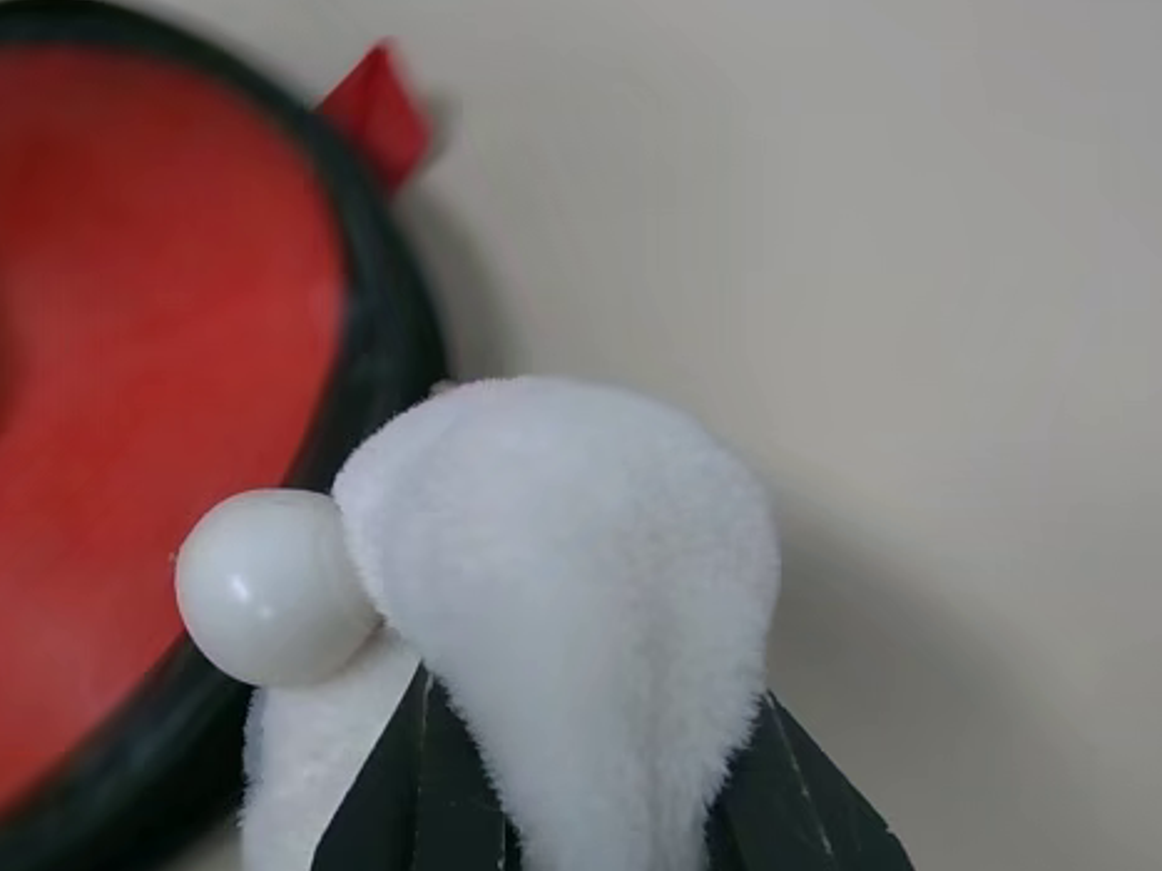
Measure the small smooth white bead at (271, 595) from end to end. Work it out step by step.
Actual size ≈ 2.0 cm
Edge pixels: (234, 496), (305, 685)
Size in the image = √((305 - 234)² + (685 - 496)²) = 202 px
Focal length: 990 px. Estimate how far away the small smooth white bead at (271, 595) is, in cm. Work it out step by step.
Depth = focal length × actual size / size in the image = 990 × 2.0 / 202 = 9.8 cm
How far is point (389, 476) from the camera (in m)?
0.09
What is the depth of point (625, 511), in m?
0.07
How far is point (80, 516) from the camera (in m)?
0.15
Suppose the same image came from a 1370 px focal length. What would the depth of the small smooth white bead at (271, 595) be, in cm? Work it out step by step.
Depth = focal length × actual size / size in the image = 1370 × 2.0 / 202 = 13.6 cm
